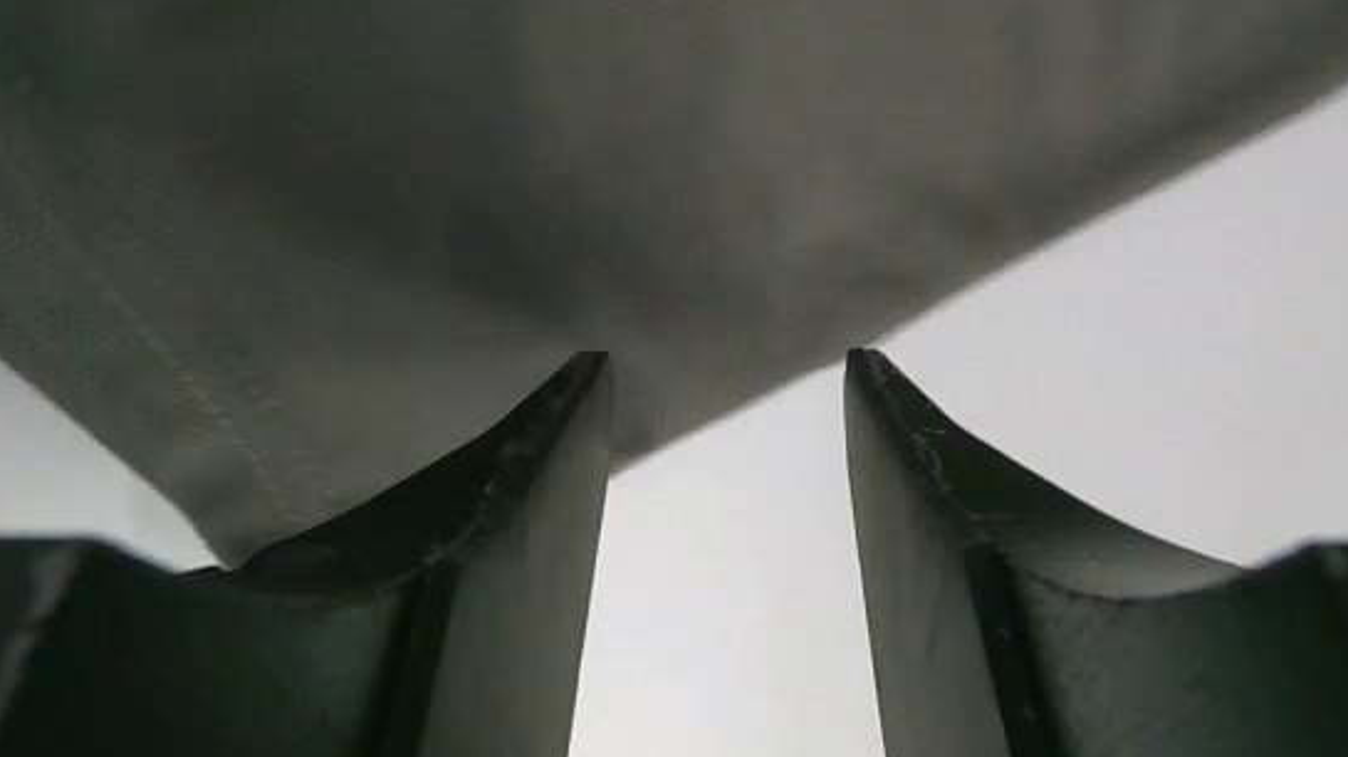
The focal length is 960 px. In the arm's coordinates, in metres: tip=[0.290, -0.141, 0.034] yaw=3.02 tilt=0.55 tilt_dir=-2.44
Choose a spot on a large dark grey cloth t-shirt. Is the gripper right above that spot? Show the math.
Large dark grey cloth t-shirt: pixel (426, 28)
Spot straight below the gripper: (659, 289)
Offset right in the picture ≈ -0.032 m
Offset up in the picture ≈ 0.050 m
Picture right, in the arm's axes = (cos(yaw), sin(yaw)) = (cos(3.02), sin(3.02)) = (-0.993, 0.121)
Picture up, in the arm's axes = (-sin(yaw), cos(yaw)) = (-0.121, -0.993)
Move = offset right · picture right + offset up · picture up = -0.032 · (-0.993, 0.121) + 0.050 · (-0.121, -0.993) = (0.026, -0.054) m
New position = tip + move = (0.290, -0.141) + (0.026, -0.054) = (0.316, -0.195) m
Distance to move = √(0.026² + (-0.054)²) = 0.060 m
Lined up (within 0.02 m)? 0.060 ≥ 0.02, so no
